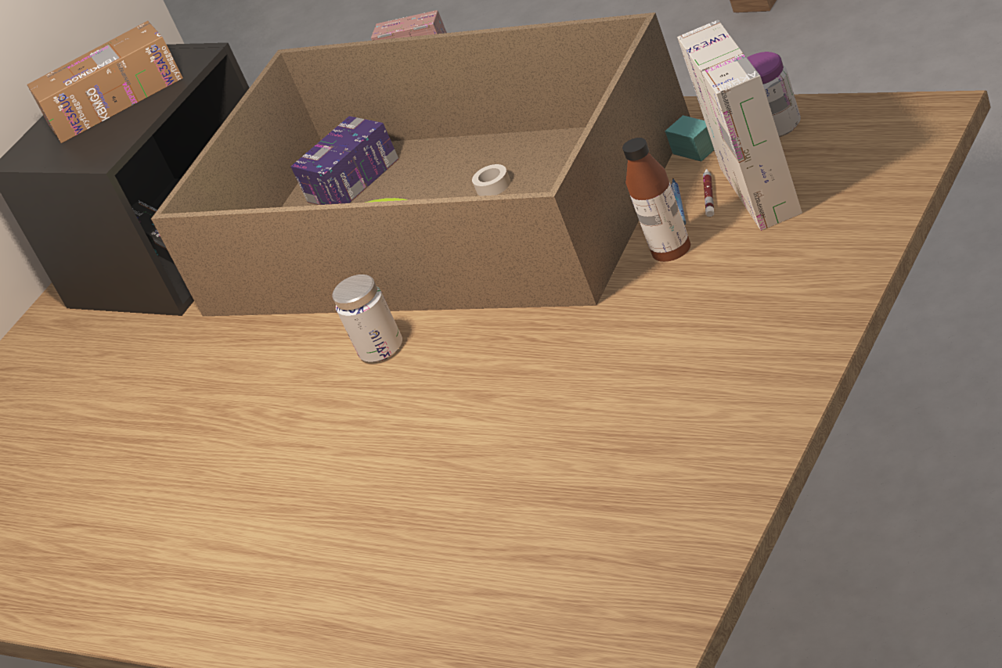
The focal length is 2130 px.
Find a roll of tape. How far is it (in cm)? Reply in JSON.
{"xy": [491, 180], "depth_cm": 294.3}
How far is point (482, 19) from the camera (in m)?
4.71
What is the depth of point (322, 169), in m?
2.99
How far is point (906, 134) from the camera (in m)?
2.70
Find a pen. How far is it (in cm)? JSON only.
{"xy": [708, 193], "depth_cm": 272.8}
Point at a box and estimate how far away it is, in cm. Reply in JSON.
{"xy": [105, 81], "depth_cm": 290.4}
